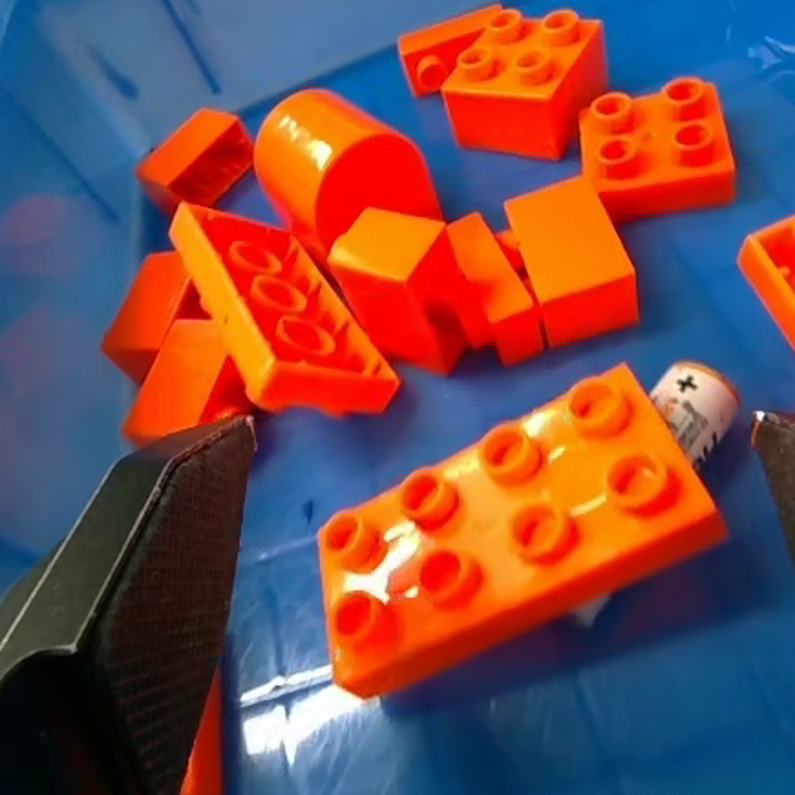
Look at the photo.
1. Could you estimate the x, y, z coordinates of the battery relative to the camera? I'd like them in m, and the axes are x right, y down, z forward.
[0.050, 0.003, 0.119]
